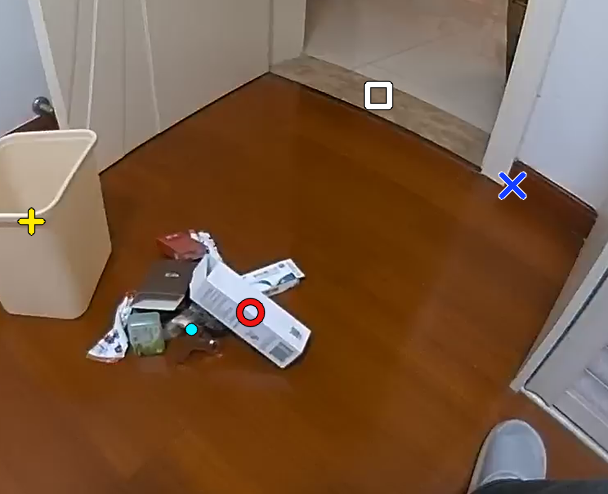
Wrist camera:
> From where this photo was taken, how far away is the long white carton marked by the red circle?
726 mm
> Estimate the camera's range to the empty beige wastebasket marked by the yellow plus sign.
629 mm
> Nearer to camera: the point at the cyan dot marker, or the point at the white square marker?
The point at the cyan dot marker
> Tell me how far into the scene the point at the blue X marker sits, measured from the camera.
1293 mm
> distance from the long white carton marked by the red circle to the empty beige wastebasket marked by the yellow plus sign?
341 mm
